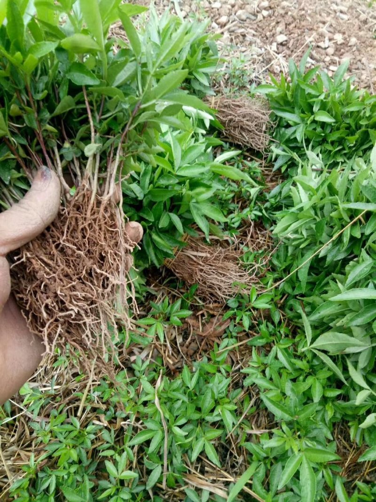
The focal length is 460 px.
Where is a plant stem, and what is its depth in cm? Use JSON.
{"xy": [316, 252], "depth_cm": 45.6}
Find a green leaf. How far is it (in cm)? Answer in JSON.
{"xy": [339, 343], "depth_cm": 42.3}
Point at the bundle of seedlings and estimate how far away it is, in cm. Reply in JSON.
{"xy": [221, 265], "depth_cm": 51.1}
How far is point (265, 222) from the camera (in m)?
0.561
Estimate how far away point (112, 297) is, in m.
0.356
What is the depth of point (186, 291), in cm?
51.6
